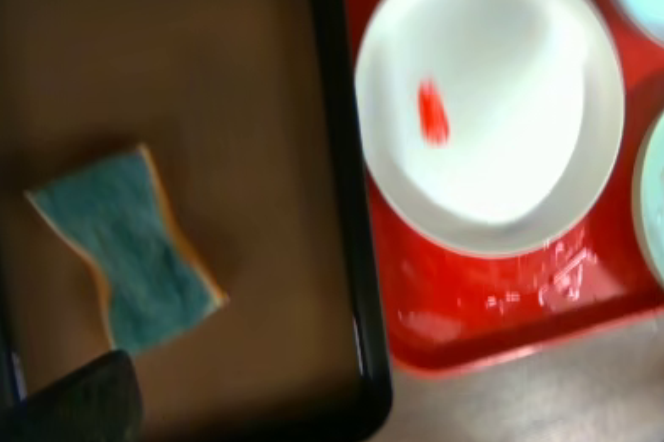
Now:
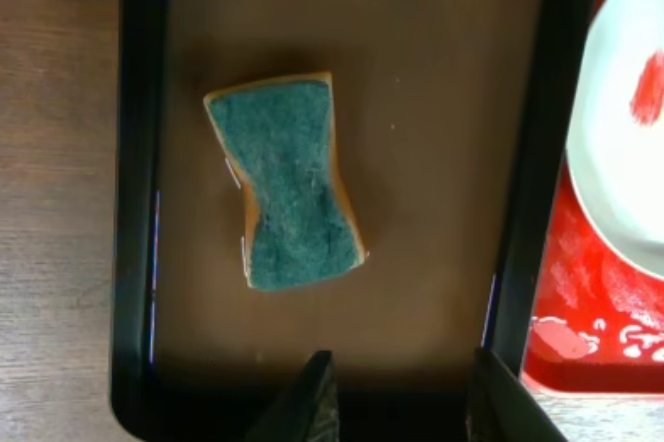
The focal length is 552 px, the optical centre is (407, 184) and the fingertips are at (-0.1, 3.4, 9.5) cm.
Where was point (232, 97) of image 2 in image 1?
[53, 187]
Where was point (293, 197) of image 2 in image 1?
[135, 260]
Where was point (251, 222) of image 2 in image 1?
[104, 294]
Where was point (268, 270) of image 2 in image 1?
[129, 333]
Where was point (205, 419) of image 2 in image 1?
out of view
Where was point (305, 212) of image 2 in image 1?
[150, 271]
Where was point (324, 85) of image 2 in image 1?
[139, 155]
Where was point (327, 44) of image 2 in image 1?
[137, 122]
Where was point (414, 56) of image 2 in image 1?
[219, 115]
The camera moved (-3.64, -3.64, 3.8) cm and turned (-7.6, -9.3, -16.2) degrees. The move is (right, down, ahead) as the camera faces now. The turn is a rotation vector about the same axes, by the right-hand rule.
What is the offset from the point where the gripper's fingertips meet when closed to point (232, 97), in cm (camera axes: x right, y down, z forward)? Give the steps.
Match in image 1: (53, 187)
Lens distortion: small
With the camera's turn undone = (53, 187) rotated by (7.6, 9.3, 16.2) degrees = (184, 36)
Disparity in y = 36 - 97 = -61 px
Pixels from centre = 36 - 184 = -148 px
Depth = (focal length × move down - pixels from centre × move ahead) / disparity = (552 × (-3.64) - (-148) × 3.8) / (-61) = (-2009.28 - (-562.4)) / (-61) = -1446.88 / (-61) = 23.7 cm
Right of the camera = (x - centre x) × depth / focal length = (232 - 407) × 23.7 / 552 = -7.5 cm
Down from the camera = (y - centre y) × depth / focal length = (97 - 184) × 23.7 / 552 = -3.7 cm
Offset = (right, down, depth) - fingertips = (-7.5, -3.7, 23.7) - (-0.1, 3.4, 9.5) = (-7.4, -7.1, 14.2) cm
Between the fingers? no
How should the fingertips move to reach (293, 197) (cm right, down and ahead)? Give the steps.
Match in image 1: (135, 260)
Lens distortion: small
With the camera's turn undone = (135, 260) rotated by (7.6, 9.3, 16.2) degrees = (239, 123)
Disparity in y = 123 - 197 = -74 px
Pixels from centre = 123 - 184 = -61 px
Depth = (focal length × move down - pixels from centre × move ahead) / disparity = (552 × (-3.64) - (-61) × 3.8) / (-74) = (-2009.28 - (-231.8)) / (-74) = -1777.48 / (-74) = 24.0 cm
Right of the camera = (x - centre x) × depth / focal length = (293 - 407) × 24.0 / 552 = -5.0 cm
Down from the camera = (y - centre y) × depth / focal length = (197 - 184) × 24.0 / 552 = 0.6 cm
Offset = (right, down, depth) - fingertips = (-5.0, 0.6, 24.0) - (-0.1, 3.4, 9.5) = (-4.9, -2.8, 14.5) cm
Between the fingers? no
